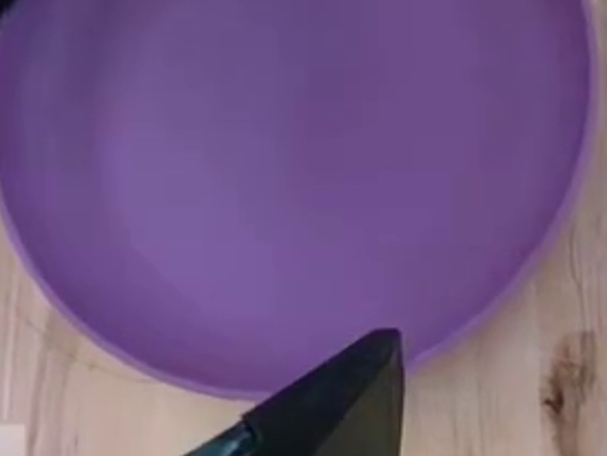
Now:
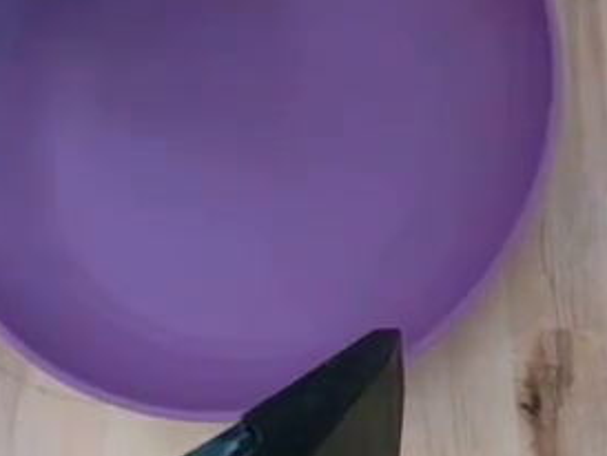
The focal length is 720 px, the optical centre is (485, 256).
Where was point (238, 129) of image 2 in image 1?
[287, 127]
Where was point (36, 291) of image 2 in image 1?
[92, 271]
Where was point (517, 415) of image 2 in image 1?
[540, 410]
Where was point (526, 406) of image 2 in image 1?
[549, 402]
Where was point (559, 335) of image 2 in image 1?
[584, 336]
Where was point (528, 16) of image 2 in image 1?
[568, 32]
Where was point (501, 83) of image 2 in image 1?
[539, 93]
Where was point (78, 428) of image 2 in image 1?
[123, 403]
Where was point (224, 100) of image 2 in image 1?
[276, 100]
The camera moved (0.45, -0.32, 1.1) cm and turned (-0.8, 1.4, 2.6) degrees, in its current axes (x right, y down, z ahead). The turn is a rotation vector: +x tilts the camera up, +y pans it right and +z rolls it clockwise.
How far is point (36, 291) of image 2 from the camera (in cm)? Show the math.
In image 1: (92, 271)
Lens distortion: small
With the camera's turn undone = (92, 271) rotated by (0.8, -1.4, -2.6) degrees = (70, 280)
Parallax in x = 70 - 36 = 34 px
Pixels from centre = 70 - 485 = -415 px
Depth = (focal length * move right - pixels from centre * move ahead) / parallax = (720 * 0.45 - (-415) * 1.1) / 34 = (324 - (-456.5)) / 34 = 780.5 / 34 = 23.0 cm
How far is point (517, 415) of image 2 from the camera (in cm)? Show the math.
In image 1: (540, 410)
Lens distortion: small
With the camera's turn undone = (540, 410) rotated by (0.8, -1.4, -2.6) degrees = (529, 397)
Parallax in y = 397 - 415 = -18 px
Pixels from centre = 397 - 256 = 141 px
Depth = (focal length * move down - pixels from centre * move ahead) / parallax = (720 * (-0.32) - 141 * 1.1) / (-18) = (-230.4 - 155.1) / (-18) = -385.5 / (-18) = 21.4 cm
